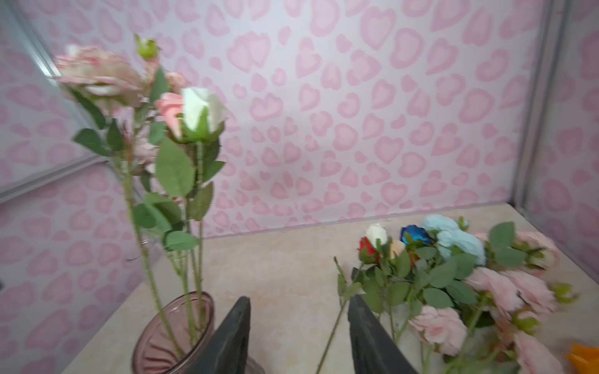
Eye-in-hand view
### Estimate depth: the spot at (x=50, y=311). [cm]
about 56.5 cm

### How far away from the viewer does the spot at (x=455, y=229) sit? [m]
about 0.428 m

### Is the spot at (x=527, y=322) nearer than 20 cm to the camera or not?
no

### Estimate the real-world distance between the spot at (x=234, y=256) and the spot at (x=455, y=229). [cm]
about 59.9 cm

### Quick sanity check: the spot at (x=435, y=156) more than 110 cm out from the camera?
no

